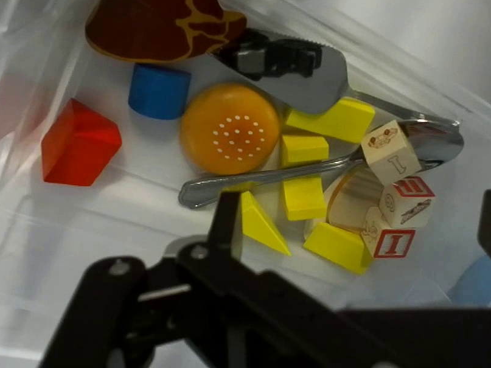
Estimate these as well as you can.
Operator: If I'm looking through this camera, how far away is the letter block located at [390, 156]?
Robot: ~32.1 cm.
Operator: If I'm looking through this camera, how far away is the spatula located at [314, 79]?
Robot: ~30.2 cm.
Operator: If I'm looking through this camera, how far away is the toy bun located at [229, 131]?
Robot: ~30.6 cm.
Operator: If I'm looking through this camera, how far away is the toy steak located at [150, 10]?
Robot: ~26.0 cm.
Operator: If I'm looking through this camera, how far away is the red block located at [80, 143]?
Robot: ~27.2 cm.
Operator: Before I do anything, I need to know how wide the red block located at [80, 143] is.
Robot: ~4.3 cm.
